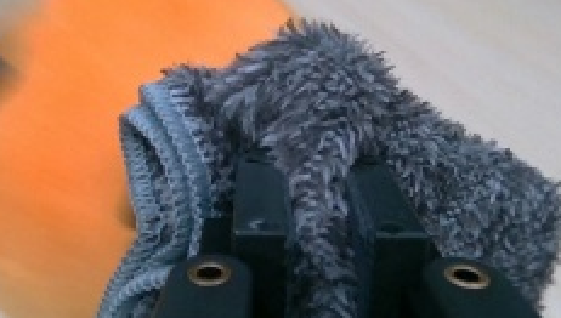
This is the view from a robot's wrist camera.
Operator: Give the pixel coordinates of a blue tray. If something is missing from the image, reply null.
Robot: null
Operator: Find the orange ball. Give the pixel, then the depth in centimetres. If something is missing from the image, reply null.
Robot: null
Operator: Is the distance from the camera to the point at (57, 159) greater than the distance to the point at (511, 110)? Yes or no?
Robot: No.
